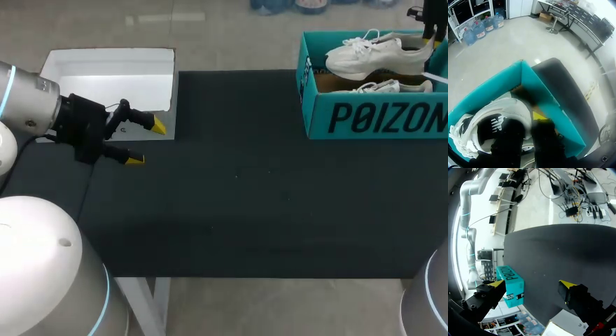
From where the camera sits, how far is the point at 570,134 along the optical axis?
156mm

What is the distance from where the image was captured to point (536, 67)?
0.323 m

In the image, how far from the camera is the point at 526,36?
1.447 meters

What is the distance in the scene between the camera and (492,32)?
1366 mm

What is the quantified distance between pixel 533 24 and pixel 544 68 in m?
2.144

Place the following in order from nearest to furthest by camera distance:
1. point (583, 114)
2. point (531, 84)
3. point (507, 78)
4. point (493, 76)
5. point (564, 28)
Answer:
point (493, 76)
point (507, 78)
point (531, 84)
point (583, 114)
point (564, 28)

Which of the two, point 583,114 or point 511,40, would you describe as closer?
point 583,114

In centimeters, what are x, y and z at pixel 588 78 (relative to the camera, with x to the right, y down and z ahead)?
(137.4, -14.2, 139.3)

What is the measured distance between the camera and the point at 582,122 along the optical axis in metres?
0.280

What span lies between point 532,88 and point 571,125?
0.135m

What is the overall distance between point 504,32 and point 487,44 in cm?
51.8

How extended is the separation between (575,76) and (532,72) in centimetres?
148.8

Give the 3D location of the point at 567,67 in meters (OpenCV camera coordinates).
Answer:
(0.733, -0.332, 1.362)

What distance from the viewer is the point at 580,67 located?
1.426 metres

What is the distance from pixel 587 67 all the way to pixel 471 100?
7.107ft

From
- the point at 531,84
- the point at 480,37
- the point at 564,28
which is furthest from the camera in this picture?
the point at 564,28

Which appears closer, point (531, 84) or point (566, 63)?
point (531, 84)

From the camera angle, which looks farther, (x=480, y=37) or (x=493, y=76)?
(x=480, y=37)

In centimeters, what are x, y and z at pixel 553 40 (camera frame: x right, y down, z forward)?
(54.0, -108.5, 154.6)

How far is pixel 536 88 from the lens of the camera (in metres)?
0.176

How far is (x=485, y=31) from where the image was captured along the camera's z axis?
1211 mm

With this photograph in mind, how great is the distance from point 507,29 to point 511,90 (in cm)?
192.0

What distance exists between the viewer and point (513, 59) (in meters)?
1.227
